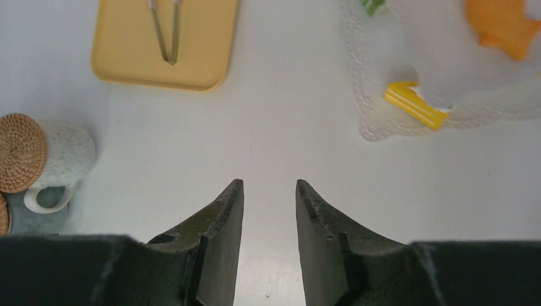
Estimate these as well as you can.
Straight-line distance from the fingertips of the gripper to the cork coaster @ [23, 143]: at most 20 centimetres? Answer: No
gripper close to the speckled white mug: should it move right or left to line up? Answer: Left
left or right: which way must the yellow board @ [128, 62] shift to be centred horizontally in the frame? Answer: Right
